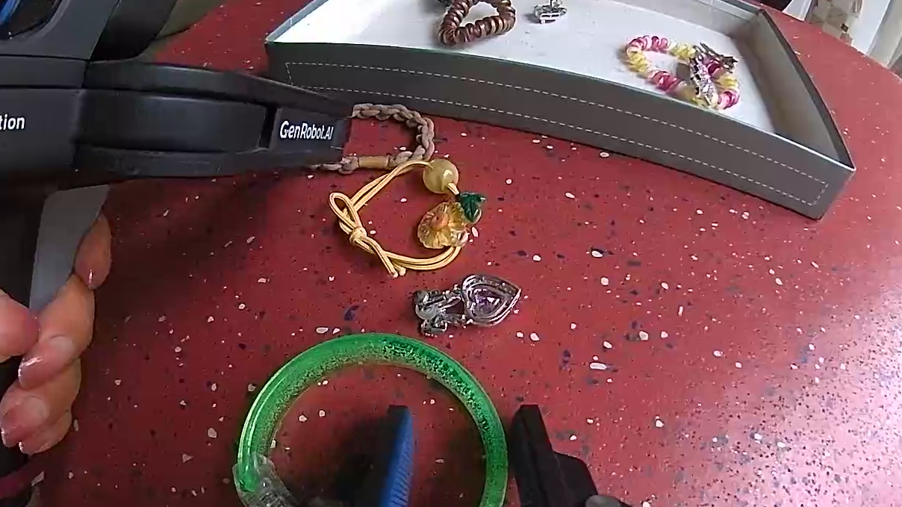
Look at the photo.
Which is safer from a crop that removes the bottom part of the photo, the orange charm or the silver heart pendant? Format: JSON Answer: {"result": "the orange charm"}
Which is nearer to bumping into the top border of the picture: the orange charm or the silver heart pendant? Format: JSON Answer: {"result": "the orange charm"}
